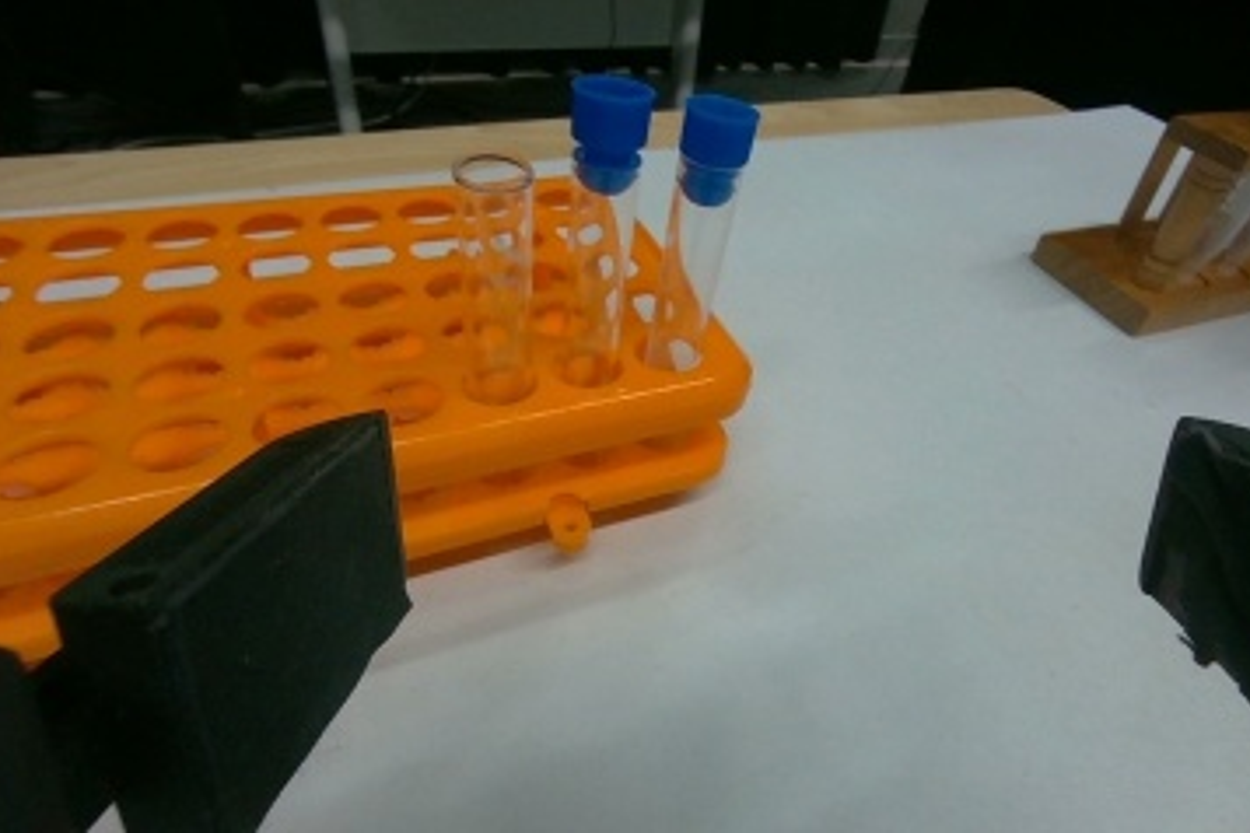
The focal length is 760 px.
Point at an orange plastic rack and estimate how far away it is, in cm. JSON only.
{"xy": [183, 330], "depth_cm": 19.2}
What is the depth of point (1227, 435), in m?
0.075
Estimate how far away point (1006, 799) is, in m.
0.174
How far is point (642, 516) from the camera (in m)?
0.223
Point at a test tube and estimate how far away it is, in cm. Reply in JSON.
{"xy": [723, 120], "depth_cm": 15.6}
